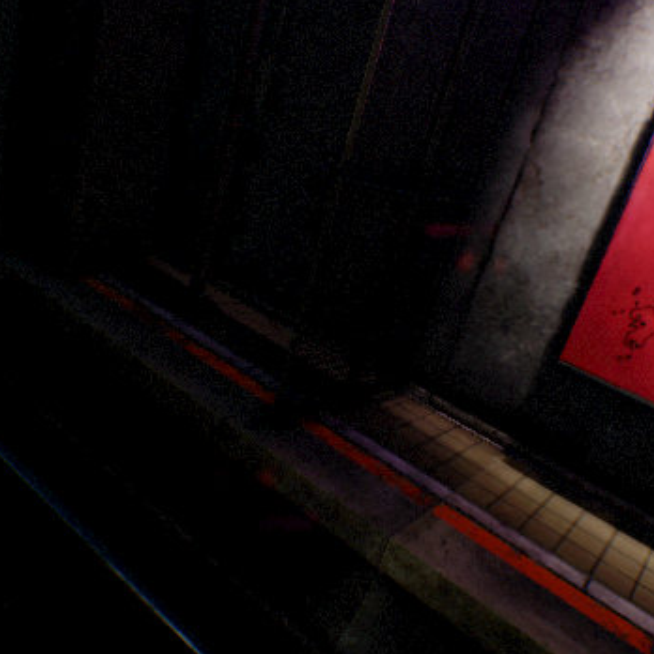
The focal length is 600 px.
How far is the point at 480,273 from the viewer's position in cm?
702

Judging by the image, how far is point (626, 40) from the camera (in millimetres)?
5844

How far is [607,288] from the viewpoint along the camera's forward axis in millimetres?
5497

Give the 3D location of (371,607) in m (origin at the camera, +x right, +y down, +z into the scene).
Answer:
(0.39, 2.33, 4.84)

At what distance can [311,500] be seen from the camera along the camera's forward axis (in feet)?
17.2

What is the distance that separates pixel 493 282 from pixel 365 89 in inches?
118

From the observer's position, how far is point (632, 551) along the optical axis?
5.41m

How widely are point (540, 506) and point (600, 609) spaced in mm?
1342

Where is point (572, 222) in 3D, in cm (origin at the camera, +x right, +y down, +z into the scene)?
(267, -111, 632)

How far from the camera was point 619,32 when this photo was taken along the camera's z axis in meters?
5.88

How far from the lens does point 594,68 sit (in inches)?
238

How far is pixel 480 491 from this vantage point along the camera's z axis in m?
5.74

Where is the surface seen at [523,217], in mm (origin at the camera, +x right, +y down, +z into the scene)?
(2244, -1218, 6655)

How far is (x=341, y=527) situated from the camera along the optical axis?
505cm
